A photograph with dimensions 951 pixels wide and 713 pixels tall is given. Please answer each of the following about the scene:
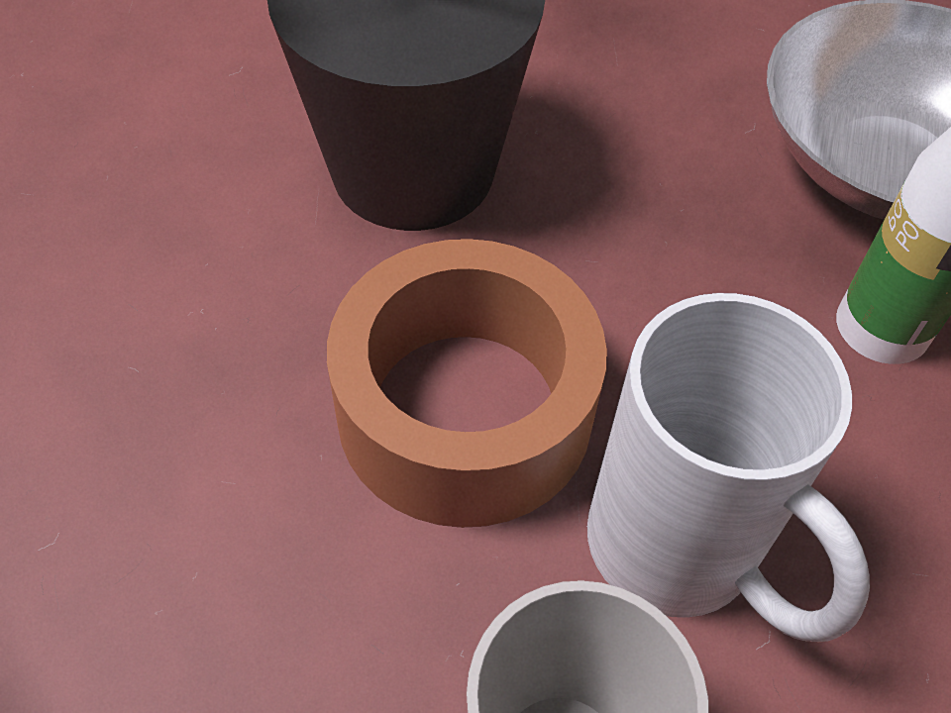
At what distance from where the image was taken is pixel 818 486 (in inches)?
16.35

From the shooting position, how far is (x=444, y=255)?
0.416 m

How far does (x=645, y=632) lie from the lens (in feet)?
1.008

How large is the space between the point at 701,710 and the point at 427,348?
8.30 inches

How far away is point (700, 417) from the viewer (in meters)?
0.384

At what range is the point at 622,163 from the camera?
0.515 metres

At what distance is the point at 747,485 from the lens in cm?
29.3

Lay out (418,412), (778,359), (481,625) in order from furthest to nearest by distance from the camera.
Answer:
1. (418,412)
2. (481,625)
3. (778,359)

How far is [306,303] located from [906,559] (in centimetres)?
27.2

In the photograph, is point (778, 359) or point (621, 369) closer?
point (778, 359)

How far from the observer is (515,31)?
411mm

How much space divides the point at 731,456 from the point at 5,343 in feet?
1.019

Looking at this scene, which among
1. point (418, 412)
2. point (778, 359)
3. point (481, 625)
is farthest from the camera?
point (418, 412)

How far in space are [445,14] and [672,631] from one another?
25.9 cm

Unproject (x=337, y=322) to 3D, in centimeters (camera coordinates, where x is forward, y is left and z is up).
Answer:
(39.6, 5.4, 1.3)

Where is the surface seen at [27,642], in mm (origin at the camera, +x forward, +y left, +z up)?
(371, 163, -104)

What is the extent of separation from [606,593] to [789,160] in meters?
0.300

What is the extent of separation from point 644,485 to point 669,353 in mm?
49

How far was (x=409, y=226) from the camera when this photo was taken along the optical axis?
0.483 m

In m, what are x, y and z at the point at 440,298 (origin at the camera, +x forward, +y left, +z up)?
(0.426, 0.015, 0.024)

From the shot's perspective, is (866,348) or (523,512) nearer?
(523,512)

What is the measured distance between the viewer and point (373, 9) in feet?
1.367
